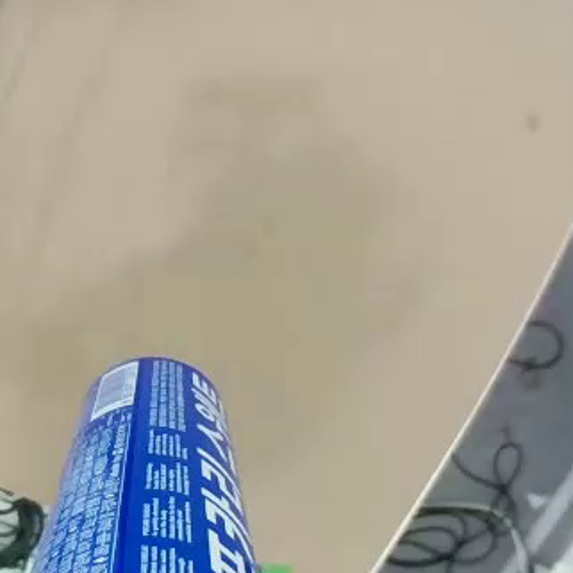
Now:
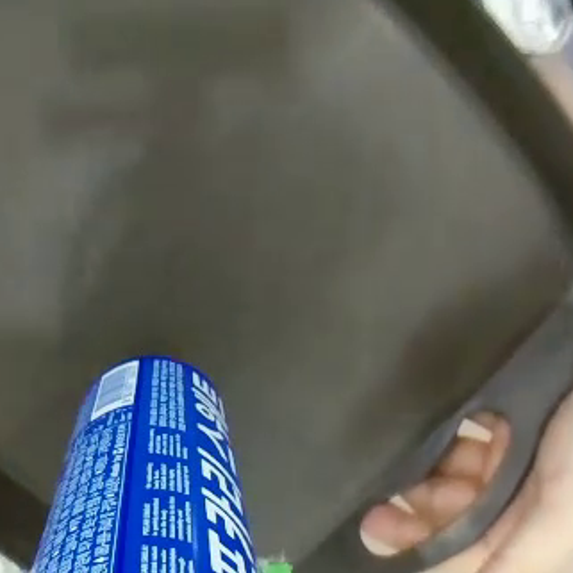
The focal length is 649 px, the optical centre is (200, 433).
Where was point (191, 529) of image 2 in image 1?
moved
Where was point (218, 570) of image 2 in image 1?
on the gripper
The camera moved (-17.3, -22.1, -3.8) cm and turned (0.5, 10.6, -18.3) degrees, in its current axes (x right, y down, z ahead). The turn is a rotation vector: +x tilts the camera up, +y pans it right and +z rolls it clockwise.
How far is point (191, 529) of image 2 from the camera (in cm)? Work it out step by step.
In image 1: it moved, so can't triangulate
Depth by eye ≈ 12.5 cm
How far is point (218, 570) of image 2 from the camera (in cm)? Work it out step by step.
In image 1: it moves with the camera, so can't triangulate
Depth by eye ≈ 11.7 cm
